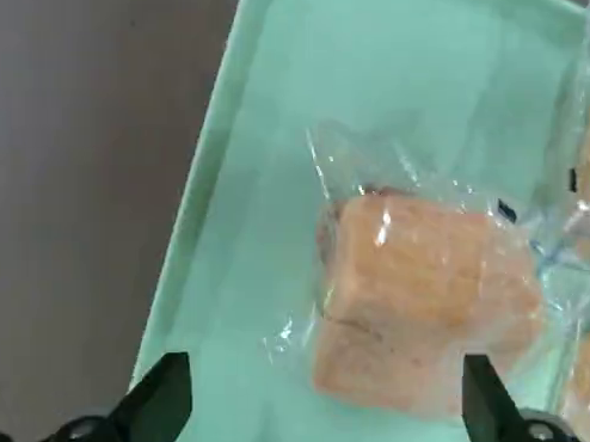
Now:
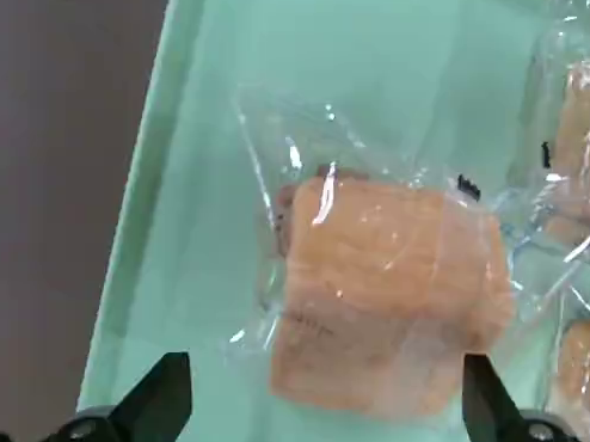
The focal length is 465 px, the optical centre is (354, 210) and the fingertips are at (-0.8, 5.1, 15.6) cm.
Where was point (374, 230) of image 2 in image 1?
[422, 247]
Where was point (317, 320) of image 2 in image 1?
[366, 325]
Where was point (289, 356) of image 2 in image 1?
[337, 356]
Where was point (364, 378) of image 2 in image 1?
[406, 379]
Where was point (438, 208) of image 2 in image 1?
[484, 229]
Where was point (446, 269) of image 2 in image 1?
[484, 283]
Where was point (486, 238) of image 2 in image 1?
[522, 256]
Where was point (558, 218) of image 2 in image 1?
[584, 238]
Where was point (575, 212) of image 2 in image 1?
out of view
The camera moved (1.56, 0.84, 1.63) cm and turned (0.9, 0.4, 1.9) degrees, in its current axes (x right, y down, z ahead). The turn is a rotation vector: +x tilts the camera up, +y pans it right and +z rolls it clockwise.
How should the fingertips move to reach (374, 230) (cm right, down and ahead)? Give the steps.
In image 1: (422, 247)
Lens distortion: small
Corrected for the turn = (422, 247) rotated by (-0.9, -0.4, -1.9) degrees = (420, 252)
Parallax in x = 420 - 374 = 46 px
Pixels from centre = 420 - 354 = 66 px
Depth = (focal length * move right - pixels from centre * move ahead) / parallax = (465 * 1.56 - 66 * 1.63) / 46 = (725.4 - 107.58) / 46 = 617.82 / 46 = 13.4 cm
Right of the camera = (x - centre x) * depth / focal length = (374 - 354) * 13.4 / 465 = 0.6 cm
Down from the camera = (y - centre y) * depth / focal length = (230 - 210) * 13.4 / 465 = 0.6 cm
From the fingertips = (right, down, depth) - fingertips = (0.6, 0.6, 13.4) - (-0.8, 5.1, 15.6) = (1.4, -4.5, -2.2) cm
Would the fingertips close on that exact spot? no
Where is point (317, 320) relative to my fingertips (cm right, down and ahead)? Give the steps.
In image 1: (366, 325)
Lens distortion: small
Corrected for the turn = (366, 325) rotated by (-0.9, -0.4, -1.9) degrees = (367, 332)
Parallax in x = 367 - 317 = 50 px
Pixels from centre = 367 - 354 = 13 px
Depth = (focal length * move right - pixels from centre * move ahead) / parallax = (465 * 1.56 - 13 * 1.63) / 50 = (725.4 - 21.19) / 50 = 704.21 / 50 = 14.1 cm
Right of the camera = (x - centre x) * depth / focal length = (317 - 354) * 14.1 / 465 = -1.1 cm
Down from the camera = (y - centre y) * depth / focal length = (320 - 210) * 14.1 / 465 = 3.3 cm
From the fingertips = (right, down, depth) - fingertips = (-1.1, 3.3, 14.1) - (-0.8, 5.1, 15.6) = (-0.3, -1.8, -1.5) cm
Would the fingertips close on that exact spot? no
